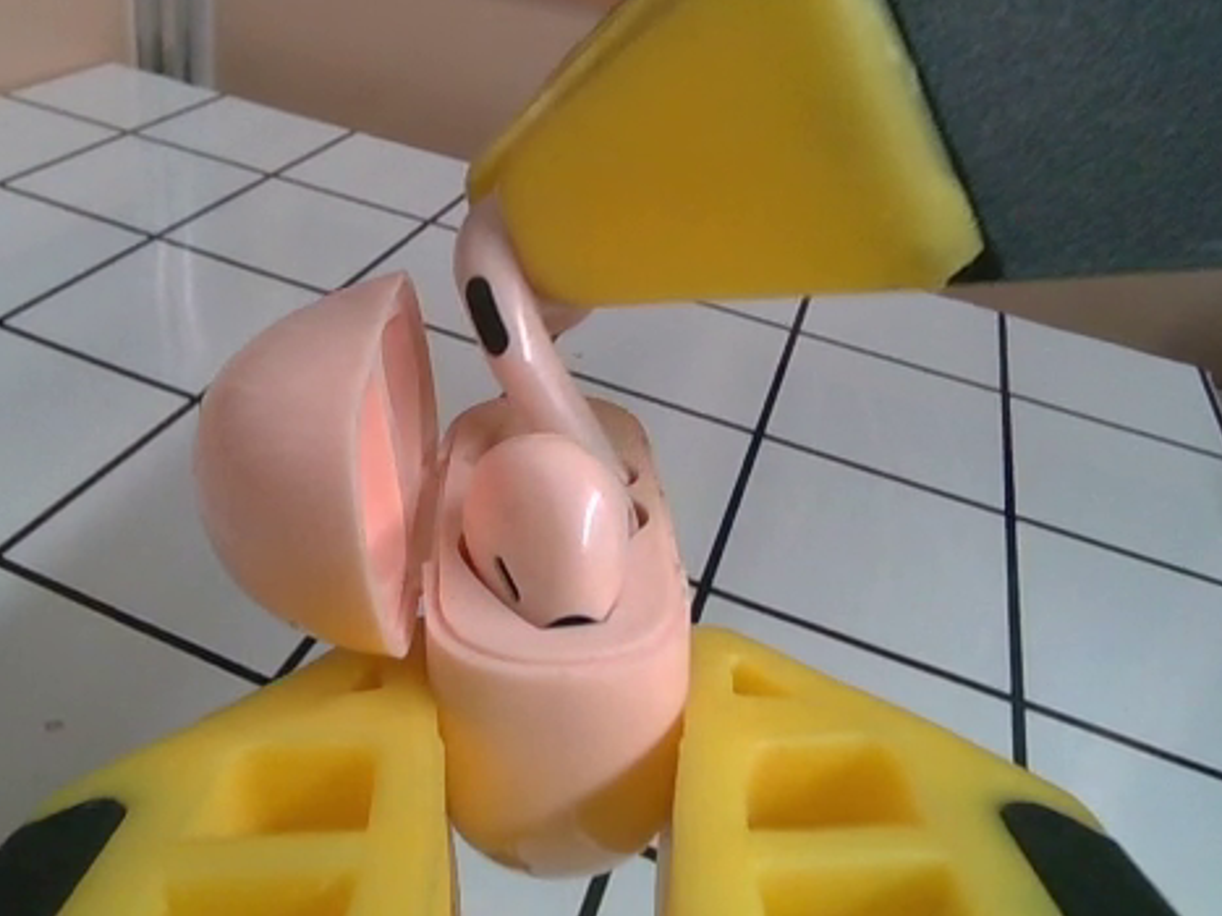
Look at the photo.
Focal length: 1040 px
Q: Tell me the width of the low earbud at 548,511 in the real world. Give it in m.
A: about 0.013 m
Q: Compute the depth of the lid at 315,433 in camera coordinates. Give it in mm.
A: about 71 mm
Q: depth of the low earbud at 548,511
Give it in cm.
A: about 7.4 cm
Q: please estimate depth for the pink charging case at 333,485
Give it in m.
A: about 0.069 m
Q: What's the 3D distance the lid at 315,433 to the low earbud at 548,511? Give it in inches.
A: about 0.7 in
